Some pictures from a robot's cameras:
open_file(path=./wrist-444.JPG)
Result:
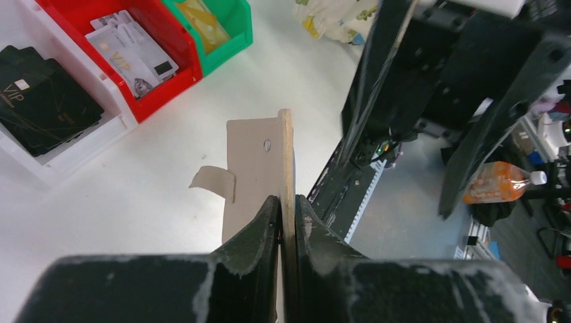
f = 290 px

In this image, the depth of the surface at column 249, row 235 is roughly 9 centimeters.
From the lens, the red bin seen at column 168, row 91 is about 40 centimeters away.
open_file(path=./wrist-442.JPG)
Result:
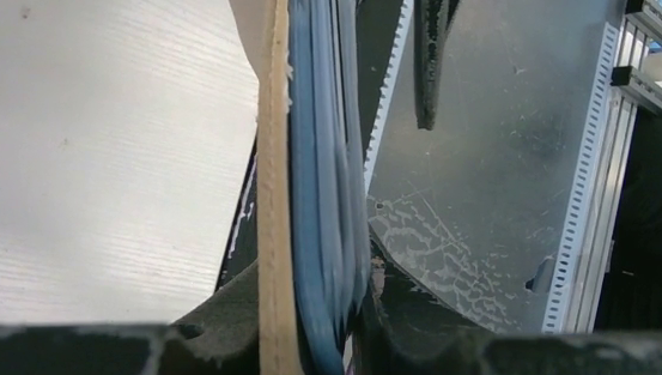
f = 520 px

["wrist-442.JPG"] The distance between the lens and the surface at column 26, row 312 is 37 centimeters.
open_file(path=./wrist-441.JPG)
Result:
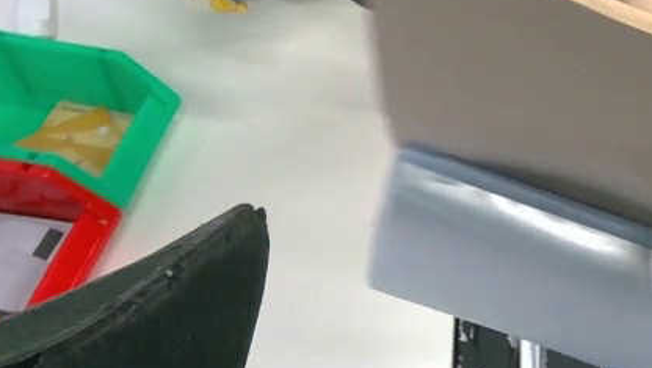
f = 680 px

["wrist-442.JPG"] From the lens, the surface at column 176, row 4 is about 40 centimeters away.
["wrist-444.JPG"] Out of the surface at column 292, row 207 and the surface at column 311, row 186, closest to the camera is the surface at column 292, row 207.
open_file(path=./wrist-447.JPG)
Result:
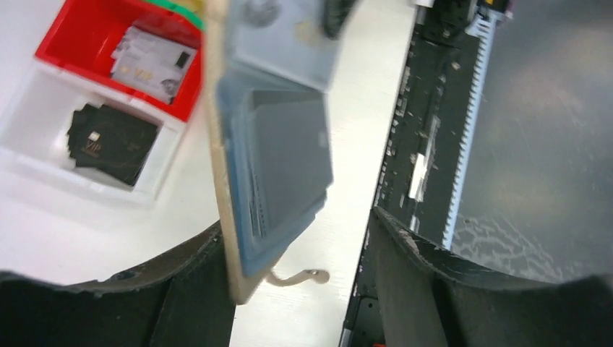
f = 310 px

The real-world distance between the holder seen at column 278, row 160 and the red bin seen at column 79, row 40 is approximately 44 centimeters.
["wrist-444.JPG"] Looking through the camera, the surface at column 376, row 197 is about 64 centimeters away.
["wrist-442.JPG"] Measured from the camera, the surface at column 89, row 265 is 39 centimeters away.
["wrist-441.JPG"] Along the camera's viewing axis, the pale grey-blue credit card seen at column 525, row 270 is 15 centimeters out.
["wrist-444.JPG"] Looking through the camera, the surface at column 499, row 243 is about 256 centimeters away.
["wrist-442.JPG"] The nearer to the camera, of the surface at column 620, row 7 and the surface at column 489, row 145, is the surface at column 489, row 145.
